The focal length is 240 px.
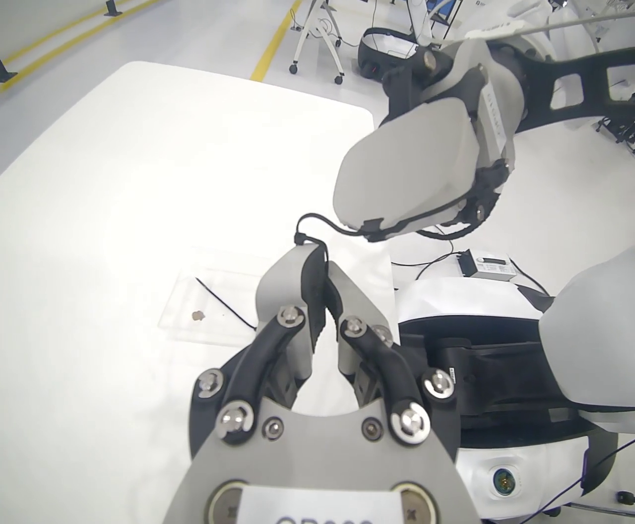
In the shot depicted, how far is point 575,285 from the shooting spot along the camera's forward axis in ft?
1.138

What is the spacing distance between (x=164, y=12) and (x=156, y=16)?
18.0 cm

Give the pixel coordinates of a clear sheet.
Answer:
(188, 296)

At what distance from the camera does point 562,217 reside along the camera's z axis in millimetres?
1652

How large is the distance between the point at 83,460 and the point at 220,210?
1.001 feet

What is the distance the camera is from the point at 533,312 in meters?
0.667

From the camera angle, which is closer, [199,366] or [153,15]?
[199,366]

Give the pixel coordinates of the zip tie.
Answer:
(298,237)

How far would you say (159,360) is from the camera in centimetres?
23.7

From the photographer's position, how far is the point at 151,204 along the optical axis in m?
0.328

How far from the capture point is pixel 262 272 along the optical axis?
0.311 metres

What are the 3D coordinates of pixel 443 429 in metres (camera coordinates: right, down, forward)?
(0.032, 0.045, 0.061)

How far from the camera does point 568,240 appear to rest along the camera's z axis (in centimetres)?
152.8

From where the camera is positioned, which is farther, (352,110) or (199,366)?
(352,110)

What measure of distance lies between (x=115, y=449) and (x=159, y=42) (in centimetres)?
295.4

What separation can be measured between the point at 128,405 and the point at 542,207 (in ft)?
7.845

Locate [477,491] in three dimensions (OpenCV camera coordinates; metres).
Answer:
(0.313, 0.468, 0.437)

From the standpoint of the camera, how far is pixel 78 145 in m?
0.350

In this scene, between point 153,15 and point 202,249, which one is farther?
point 153,15
